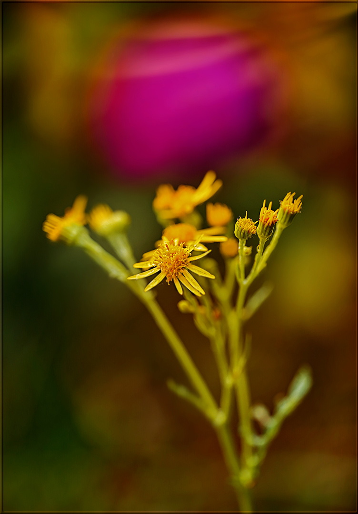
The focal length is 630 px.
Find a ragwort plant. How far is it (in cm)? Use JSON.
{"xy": [202, 302], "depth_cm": 16.0}
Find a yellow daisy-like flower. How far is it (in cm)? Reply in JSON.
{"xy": [173, 267], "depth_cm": 15.1}
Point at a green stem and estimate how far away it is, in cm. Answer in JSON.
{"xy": [242, 381], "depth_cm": 17.7}
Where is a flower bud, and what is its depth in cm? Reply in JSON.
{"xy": [108, 220], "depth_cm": 18.1}
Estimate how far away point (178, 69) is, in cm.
27.0
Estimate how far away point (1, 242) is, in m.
0.263
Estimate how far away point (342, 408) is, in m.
0.271
